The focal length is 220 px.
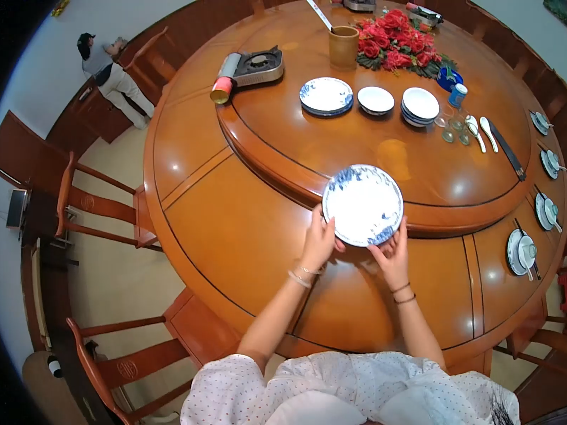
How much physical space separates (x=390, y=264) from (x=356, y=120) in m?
0.43

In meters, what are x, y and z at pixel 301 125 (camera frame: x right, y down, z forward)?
(0.047, -0.257, 0.608)

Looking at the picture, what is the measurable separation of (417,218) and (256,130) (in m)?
0.53

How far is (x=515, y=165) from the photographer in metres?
0.41

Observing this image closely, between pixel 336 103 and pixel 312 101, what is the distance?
0.07 m

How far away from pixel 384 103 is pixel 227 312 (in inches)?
29.84

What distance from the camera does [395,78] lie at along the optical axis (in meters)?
0.62

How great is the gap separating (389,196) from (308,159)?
0.802ft

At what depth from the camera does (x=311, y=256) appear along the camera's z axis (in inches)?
14.74

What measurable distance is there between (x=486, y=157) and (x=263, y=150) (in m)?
0.72

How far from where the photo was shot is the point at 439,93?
55.8 cm

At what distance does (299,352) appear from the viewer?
481 millimetres

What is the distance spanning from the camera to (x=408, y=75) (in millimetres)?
609

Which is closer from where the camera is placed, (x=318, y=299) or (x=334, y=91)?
(x=318, y=299)

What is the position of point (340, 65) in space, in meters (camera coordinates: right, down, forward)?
(0.186, -0.540, 0.640)

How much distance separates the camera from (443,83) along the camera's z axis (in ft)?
1.77

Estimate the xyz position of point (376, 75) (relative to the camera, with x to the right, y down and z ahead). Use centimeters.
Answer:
(32.7, -52.1, 64.0)

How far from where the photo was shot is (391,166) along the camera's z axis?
505 millimetres

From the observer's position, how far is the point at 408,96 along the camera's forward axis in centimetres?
47.8
